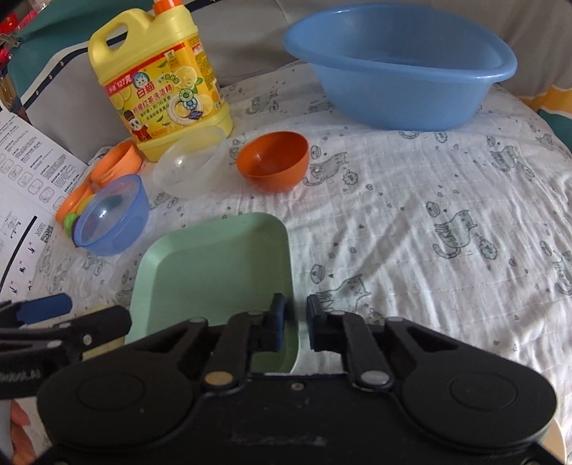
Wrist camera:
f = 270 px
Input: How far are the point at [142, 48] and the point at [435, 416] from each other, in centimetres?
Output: 36.4 cm
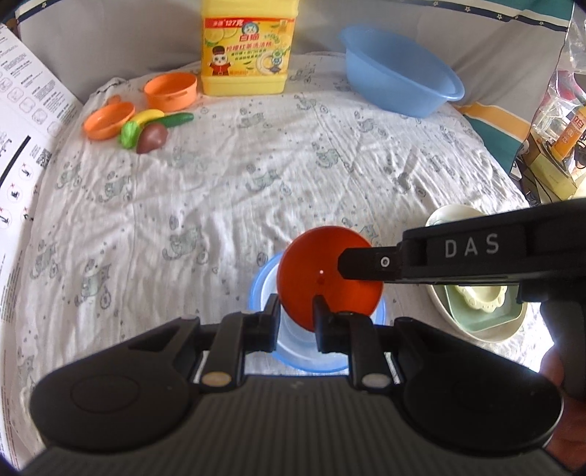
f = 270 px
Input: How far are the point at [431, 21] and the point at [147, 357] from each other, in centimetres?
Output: 75.5 cm
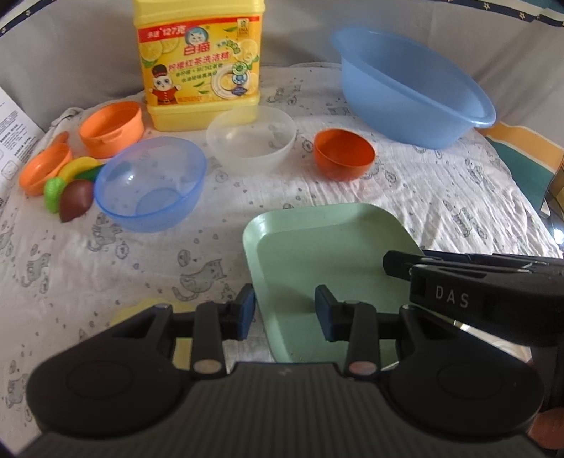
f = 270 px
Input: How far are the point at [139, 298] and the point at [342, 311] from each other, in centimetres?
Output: 15.8 cm
